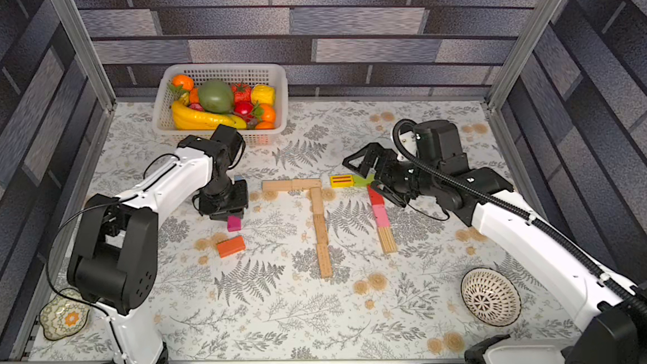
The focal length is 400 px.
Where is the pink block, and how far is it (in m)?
(382, 219), 0.974 m
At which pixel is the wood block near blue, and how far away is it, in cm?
(316, 194), 101.7 cm
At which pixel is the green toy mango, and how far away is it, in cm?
(216, 96), 110.3 cm
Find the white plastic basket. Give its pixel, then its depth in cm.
(275, 74), 117.1 cm
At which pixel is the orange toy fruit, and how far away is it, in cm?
(185, 81), 114.9 cm
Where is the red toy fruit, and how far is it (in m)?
(244, 93), 1.165 m
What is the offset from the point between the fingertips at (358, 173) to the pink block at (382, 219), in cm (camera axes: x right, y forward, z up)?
8.7, 15.5, -12.4
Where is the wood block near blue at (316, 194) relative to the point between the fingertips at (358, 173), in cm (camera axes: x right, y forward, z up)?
-6.6, 19.9, -7.2
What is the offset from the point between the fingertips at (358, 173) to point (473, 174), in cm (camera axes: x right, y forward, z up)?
12.9, -22.1, 1.9
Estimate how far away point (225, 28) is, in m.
1.094
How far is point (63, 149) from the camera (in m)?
1.022
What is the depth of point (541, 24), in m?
1.046
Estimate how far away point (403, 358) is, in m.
0.794
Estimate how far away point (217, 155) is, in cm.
69.0
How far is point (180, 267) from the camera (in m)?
0.908
